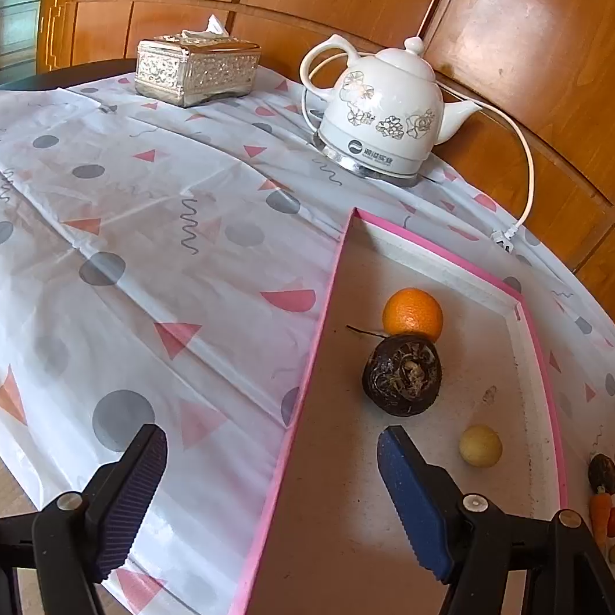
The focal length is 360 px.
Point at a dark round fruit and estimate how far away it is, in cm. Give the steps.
Position in the image: (401, 378)
Edge pixels: (401, 333), (401, 416)
Size in the image = 416 - 333 = 83 px
Physical size ≈ 4.4 cm
Distance from the camera = focal length × physical size / size in the image = 360 × 4.4 / 83 = 19.1 cm
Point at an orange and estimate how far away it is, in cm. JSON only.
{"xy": [411, 310], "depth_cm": 19.8}
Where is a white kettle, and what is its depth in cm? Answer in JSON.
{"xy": [385, 118], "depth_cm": 33.3}
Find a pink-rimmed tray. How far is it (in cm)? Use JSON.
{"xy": [336, 596], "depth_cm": 12.3}
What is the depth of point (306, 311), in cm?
22.4
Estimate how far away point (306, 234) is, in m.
0.28
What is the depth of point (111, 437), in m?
0.15
